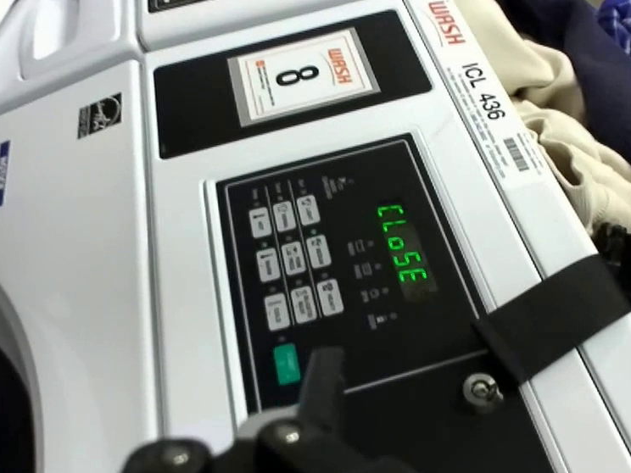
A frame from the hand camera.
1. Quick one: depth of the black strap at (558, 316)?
32.5 centimetres
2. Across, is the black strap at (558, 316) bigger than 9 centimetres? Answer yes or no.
no
